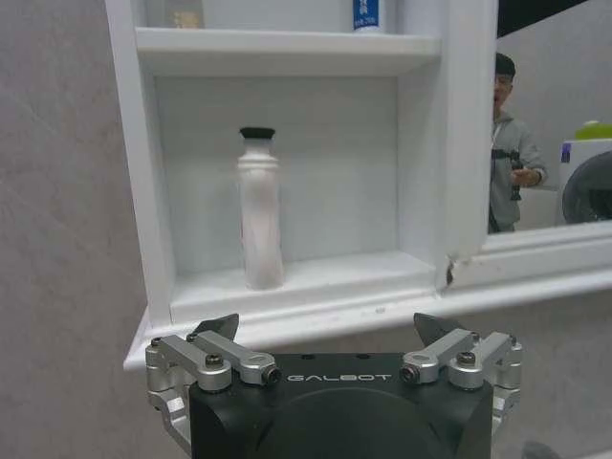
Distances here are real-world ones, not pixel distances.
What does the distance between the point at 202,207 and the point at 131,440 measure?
0.938 ft

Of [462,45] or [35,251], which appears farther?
[35,251]

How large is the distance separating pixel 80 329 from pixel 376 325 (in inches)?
12.36

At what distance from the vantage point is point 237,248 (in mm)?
435

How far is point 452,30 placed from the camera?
32.9 cm

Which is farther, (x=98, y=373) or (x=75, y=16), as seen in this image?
(x=98, y=373)

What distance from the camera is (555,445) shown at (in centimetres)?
61.9

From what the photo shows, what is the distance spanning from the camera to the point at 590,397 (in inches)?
24.38

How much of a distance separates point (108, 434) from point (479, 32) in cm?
56.8

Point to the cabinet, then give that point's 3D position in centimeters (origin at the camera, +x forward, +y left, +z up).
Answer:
(288,51), at (32.0, 1.6, 15.6)

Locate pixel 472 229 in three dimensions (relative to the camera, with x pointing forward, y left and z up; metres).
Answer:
(0.368, -0.162, 0.004)

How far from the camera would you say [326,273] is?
0.404 meters

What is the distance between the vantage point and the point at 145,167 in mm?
304

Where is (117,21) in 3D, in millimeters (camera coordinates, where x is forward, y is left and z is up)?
(282, 143, 161)

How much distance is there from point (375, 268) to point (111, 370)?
31.4 cm

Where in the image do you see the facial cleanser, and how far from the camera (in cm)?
[260, 208], 34.3 cm

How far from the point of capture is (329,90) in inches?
16.82

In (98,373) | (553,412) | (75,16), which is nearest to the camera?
(75,16)

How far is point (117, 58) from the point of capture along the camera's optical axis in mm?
286
